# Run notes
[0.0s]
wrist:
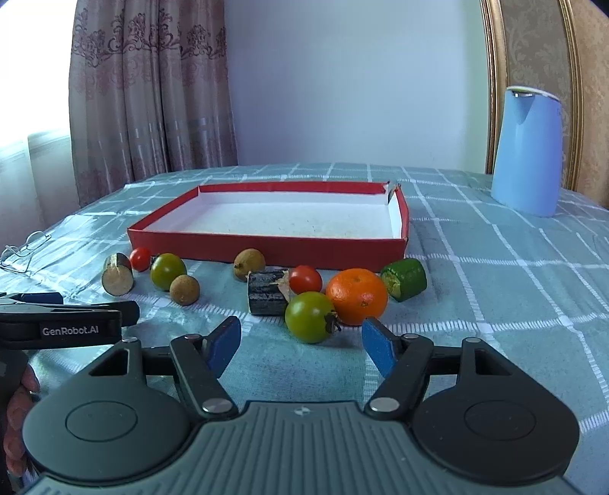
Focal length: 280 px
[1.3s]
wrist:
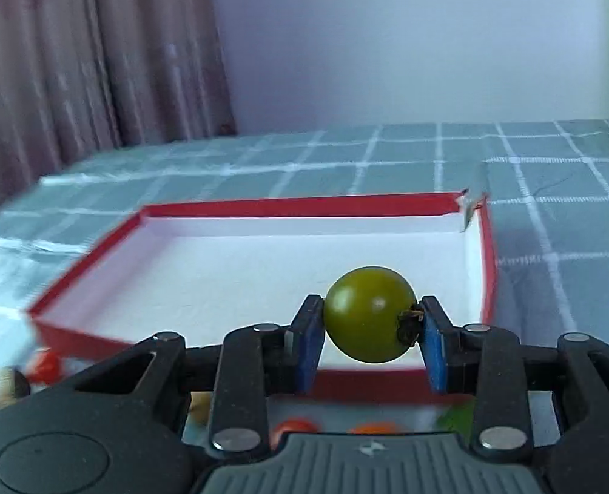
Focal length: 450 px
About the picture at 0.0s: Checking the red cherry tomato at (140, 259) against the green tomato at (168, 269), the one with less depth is the green tomato.
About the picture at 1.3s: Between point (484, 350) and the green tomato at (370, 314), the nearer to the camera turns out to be point (484, 350).
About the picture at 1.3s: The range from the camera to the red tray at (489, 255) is 11.0 inches.
